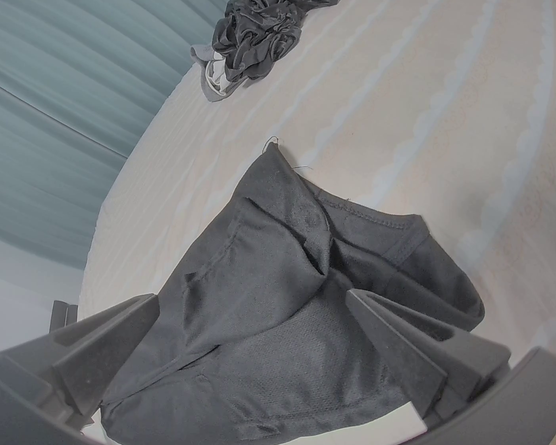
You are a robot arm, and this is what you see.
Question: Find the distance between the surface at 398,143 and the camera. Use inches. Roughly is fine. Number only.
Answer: 6

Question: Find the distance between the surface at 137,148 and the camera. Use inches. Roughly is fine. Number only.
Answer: 39

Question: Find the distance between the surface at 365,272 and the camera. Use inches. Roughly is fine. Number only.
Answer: 5

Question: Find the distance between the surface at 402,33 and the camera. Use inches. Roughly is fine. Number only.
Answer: 6

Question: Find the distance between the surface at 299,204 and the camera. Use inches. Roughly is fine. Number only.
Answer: 7

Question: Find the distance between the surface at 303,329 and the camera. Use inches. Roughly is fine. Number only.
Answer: 5

